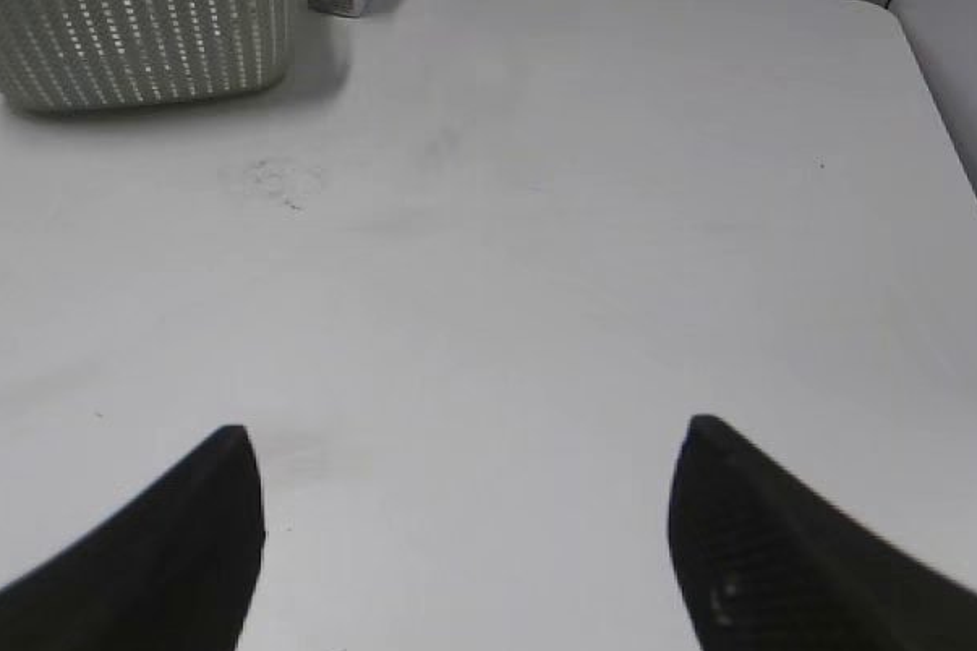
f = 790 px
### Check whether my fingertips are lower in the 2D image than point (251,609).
no

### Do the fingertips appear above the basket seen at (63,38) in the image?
no

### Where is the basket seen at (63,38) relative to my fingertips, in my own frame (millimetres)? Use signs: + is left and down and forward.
[+222, -31, +382]

